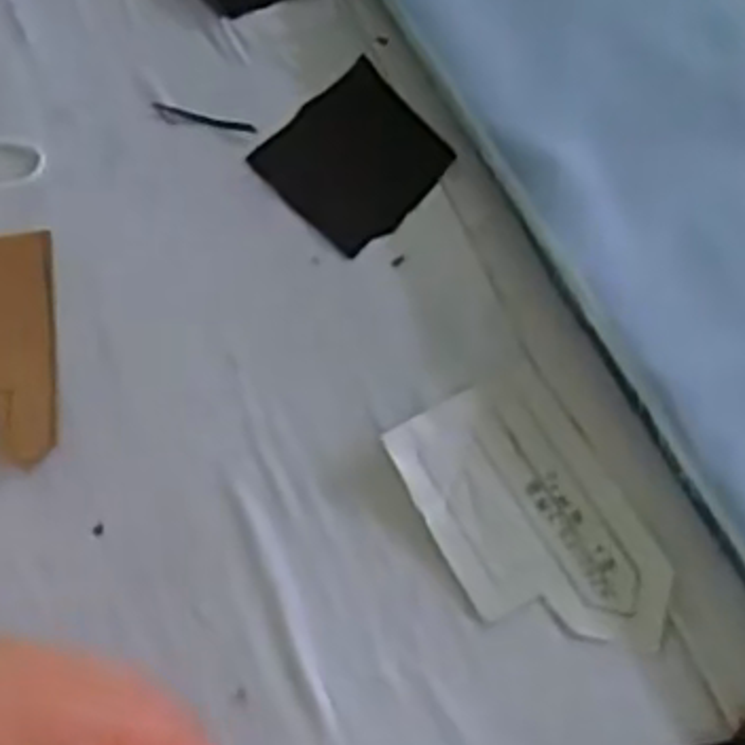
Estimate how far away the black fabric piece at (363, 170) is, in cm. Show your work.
Endpoints: (298, 215), (413, 109)
True size ≈ 5.5 cm
Size in pixels = √((413 − 298)² + (215 − 109)²) = 156 px
Focal length ≈ 1230 px
Distance from the camera = focal length × true size / size in pixels = 1230 × 5.5 / 156 = 43.4 cm
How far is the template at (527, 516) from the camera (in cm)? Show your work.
Endpoints: (481, 386), (647, 652)
True size ≈ 9.8 cm
Size in pixels = √((647 − 481)² + (652 − 386)²) = 314 px
Distance from the camera = focal length × true size / size in pixels = 1230 × 9.8 / 314 = 38.4 cm
